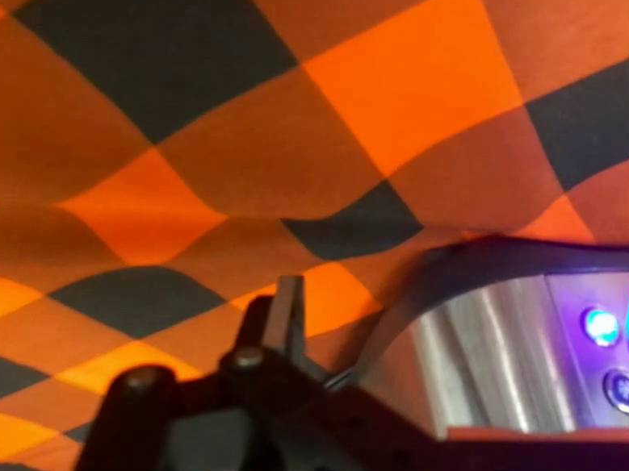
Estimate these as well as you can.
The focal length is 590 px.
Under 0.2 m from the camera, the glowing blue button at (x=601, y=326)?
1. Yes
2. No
1
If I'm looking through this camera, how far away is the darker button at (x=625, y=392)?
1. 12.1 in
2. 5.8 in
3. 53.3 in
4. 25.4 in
2
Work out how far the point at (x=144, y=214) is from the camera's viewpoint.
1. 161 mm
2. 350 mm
1
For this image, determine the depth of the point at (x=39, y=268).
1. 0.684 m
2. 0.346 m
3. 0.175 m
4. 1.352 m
3
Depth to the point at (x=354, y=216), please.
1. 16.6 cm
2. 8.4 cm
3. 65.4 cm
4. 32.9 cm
1
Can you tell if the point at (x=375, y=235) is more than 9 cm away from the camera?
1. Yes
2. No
1
